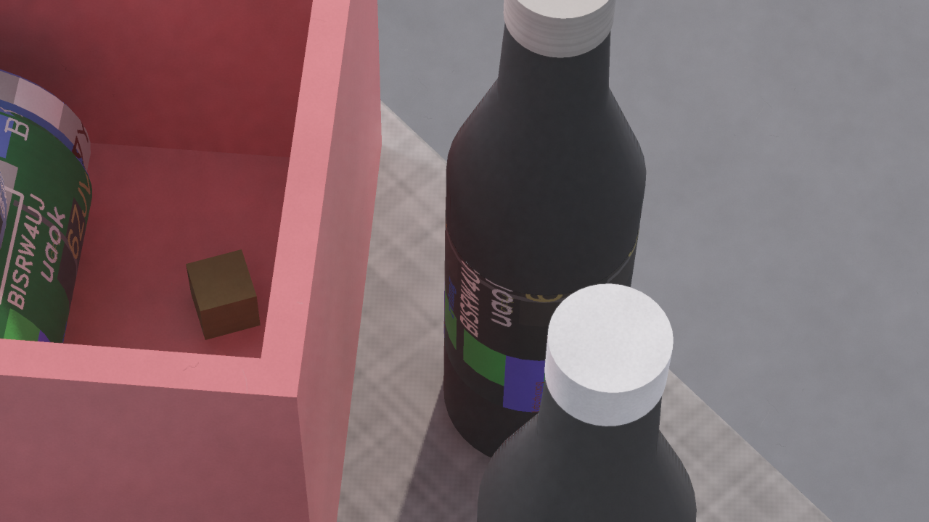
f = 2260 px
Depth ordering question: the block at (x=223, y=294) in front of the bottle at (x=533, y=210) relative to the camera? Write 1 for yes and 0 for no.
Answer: 0
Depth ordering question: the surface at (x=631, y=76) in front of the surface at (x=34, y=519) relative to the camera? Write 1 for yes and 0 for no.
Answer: 0
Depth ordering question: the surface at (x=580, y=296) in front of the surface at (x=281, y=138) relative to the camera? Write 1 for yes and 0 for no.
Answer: 1
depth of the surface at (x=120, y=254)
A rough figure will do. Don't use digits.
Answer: thirty-two inches
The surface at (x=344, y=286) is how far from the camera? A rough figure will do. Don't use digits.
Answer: twenty-nine inches
